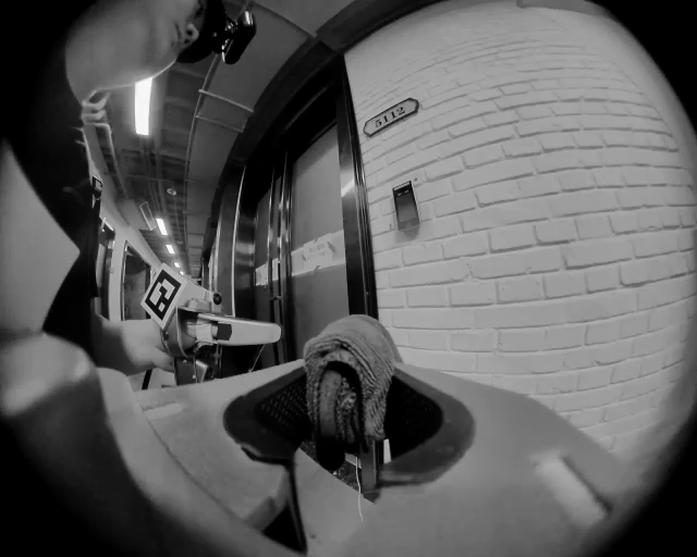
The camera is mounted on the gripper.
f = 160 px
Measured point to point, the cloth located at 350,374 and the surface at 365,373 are 0.7 cm apart.
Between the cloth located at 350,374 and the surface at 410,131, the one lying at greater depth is the surface at 410,131.
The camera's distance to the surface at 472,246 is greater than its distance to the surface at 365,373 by 31.6 cm.
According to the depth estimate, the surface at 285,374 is 7.3 cm from the camera.
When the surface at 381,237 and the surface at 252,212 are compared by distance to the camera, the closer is the surface at 381,237.
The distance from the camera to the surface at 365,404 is 6.7 cm.
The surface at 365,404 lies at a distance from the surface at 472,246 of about 47.2 cm.
